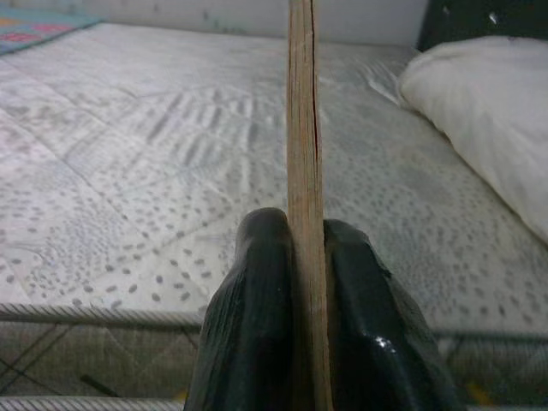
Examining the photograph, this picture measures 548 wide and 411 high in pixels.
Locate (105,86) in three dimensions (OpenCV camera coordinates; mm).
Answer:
(-343, -235, 692)

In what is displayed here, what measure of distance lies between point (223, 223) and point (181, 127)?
26.2 cm

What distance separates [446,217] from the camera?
40.8 centimetres

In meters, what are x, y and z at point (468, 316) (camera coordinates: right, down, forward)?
(0.159, 0.093, 0.288)

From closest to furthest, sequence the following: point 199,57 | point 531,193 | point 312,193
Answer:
point 312,193
point 531,193
point 199,57

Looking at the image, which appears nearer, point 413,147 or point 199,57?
point 413,147

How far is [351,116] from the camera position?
0.68 metres

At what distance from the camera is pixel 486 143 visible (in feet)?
1.51

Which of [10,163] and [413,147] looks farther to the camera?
[413,147]

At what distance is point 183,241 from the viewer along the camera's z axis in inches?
12.82

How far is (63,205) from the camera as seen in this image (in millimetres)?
355

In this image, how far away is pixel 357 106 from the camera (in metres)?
0.74

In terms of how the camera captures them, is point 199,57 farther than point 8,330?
Yes

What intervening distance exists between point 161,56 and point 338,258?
40.20 inches

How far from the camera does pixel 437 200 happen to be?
43.9 cm

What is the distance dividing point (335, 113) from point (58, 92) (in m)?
0.52

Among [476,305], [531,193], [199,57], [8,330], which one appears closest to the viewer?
[8,330]

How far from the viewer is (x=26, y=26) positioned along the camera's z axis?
1090 millimetres

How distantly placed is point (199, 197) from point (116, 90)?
42.6 centimetres

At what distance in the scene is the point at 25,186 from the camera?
380 mm

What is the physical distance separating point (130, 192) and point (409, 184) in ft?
1.15

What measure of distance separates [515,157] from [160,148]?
445 millimetres

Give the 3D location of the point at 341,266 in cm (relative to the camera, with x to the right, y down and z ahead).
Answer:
(1.3, 1.2, 6.9)
